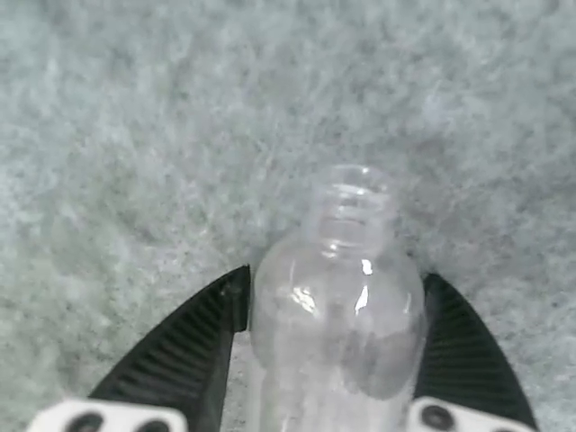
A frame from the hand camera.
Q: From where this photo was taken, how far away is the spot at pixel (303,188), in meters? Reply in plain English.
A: The spot at pixel (303,188) lies at roughly 0.11m from the camera.
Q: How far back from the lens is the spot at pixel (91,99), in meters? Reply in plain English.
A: From the viewpoint of this photo, the spot at pixel (91,99) is 0.10m away.
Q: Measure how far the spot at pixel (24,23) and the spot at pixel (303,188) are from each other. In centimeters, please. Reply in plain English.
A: The estimated distance from the spot at pixel (303,188) to the spot at pixel (24,23) is 8cm.
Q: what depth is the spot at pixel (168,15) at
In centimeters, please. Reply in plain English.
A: The distance between the lens and the spot at pixel (168,15) is 9cm.
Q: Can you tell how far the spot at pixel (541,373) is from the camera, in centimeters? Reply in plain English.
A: The spot at pixel (541,373) has a depth from the camera of 13cm.
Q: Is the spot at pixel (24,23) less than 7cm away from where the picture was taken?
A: no
